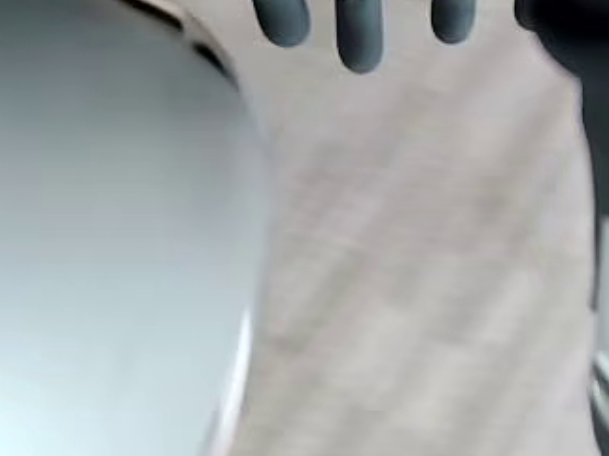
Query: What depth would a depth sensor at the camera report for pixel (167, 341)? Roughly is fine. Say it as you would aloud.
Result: Thirteen centimetres.
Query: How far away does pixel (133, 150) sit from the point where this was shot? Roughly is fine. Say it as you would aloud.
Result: Ten centimetres.
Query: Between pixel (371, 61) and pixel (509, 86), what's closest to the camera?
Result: Pixel (371, 61).
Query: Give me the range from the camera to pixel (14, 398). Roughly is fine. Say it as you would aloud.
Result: Ten centimetres.
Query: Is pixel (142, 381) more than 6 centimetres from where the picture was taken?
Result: Yes.
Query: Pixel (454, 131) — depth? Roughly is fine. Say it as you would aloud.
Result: Sixty-four centimetres.
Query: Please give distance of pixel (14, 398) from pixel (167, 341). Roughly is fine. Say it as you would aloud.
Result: Three centimetres.
